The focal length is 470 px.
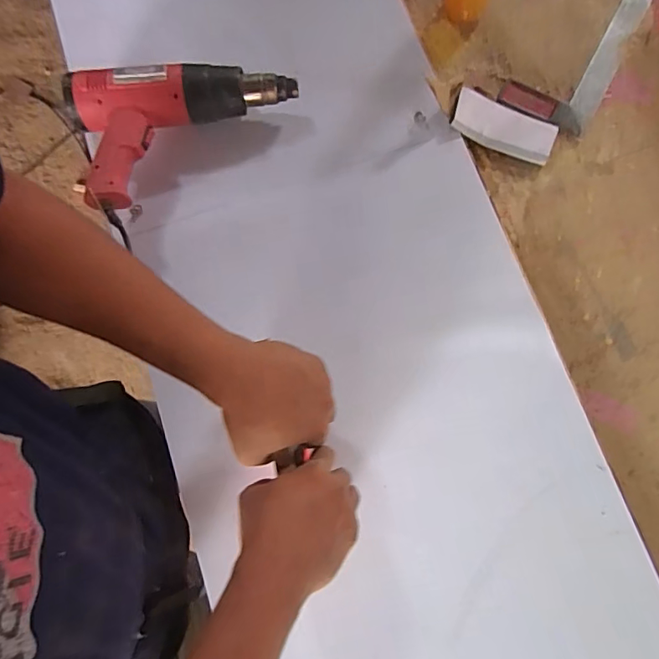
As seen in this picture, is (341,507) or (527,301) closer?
(341,507)

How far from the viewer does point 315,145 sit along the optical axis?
625mm

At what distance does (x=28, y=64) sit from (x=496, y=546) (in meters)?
2.22

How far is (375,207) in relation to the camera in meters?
0.60

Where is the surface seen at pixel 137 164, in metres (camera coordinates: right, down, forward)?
(-0.245, -0.211, 0.606)

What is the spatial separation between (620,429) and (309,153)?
51.8 centimetres

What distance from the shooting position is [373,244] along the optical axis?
60.1 cm

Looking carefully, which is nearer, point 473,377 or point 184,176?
point 473,377

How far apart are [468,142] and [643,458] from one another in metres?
0.45

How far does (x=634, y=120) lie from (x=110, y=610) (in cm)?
82.5

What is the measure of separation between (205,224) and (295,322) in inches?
6.79

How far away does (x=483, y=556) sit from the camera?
0.54 metres

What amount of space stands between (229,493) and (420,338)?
293 mm

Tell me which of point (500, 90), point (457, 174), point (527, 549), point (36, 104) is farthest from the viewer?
point (36, 104)

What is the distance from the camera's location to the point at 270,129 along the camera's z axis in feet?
2.07

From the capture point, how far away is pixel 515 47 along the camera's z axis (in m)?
0.68

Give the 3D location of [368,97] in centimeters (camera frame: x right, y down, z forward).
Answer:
(5.1, -30.8, 62.9)

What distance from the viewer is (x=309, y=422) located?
426 mm

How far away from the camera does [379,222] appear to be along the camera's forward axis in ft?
1.96

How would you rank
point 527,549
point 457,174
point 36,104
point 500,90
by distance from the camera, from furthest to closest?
point 36,104 > point 500,90 > point 457,174 > point 527,549

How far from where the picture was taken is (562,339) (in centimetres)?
59.6

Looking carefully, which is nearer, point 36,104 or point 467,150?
point 467,150

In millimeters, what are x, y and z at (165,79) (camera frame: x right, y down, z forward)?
(-197, -299, 567)
